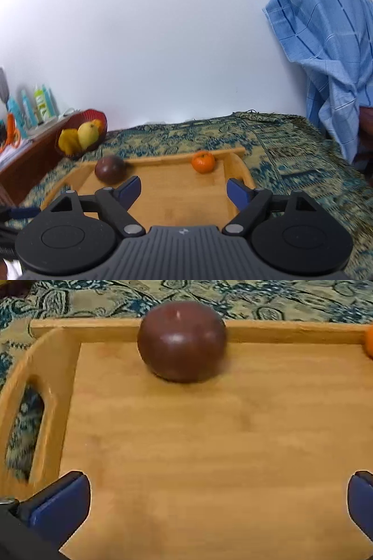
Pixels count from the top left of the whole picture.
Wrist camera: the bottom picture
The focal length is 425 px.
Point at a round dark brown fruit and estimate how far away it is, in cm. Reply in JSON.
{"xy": [181, 340], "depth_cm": 28.7}
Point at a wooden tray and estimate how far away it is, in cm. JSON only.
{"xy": [252, 446], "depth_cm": 26.1}
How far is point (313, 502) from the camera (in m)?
0.229
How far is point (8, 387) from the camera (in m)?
0.228
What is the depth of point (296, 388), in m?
0.316
